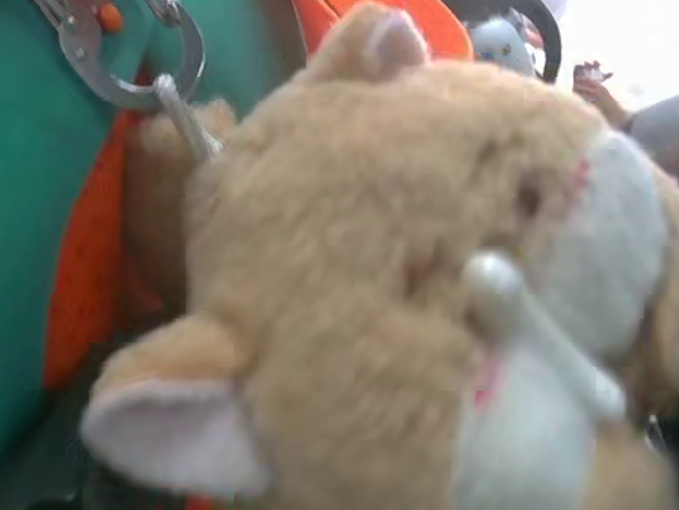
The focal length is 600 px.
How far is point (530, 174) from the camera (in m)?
0.07
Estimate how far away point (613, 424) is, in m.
0.06
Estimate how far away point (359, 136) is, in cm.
6.5
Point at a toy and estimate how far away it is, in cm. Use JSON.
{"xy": [447, 276], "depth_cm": 6.2}
